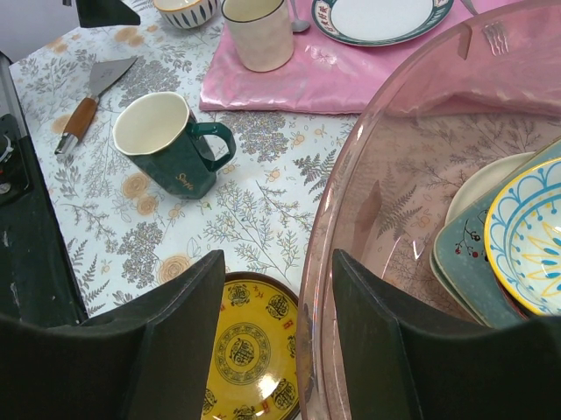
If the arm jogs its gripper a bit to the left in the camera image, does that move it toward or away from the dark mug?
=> Toward
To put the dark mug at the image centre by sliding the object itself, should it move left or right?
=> Right
